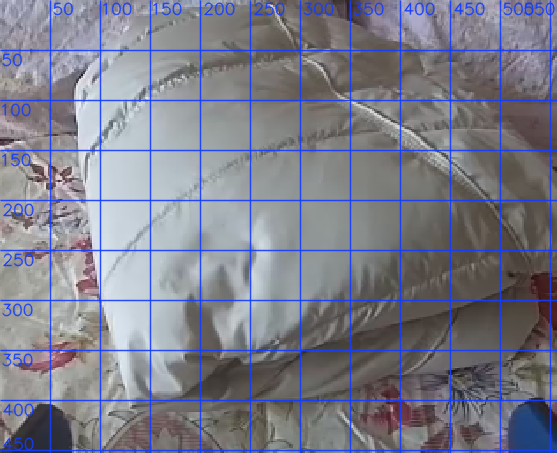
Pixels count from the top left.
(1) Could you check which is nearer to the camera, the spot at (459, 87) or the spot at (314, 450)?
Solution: spot at (314, 450)
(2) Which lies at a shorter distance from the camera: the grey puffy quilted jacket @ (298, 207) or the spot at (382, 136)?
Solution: grey puffy quilted jacket @ (298, 207)
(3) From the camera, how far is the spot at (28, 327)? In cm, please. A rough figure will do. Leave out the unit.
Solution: 30
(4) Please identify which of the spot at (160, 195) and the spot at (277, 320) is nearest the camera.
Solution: spot at (277, 320)
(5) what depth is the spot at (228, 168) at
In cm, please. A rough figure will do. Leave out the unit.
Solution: 26
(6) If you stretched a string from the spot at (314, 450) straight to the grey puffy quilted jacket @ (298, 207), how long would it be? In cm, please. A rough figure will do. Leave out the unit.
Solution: 13
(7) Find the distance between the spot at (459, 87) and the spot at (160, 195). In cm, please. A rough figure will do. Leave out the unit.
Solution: 24
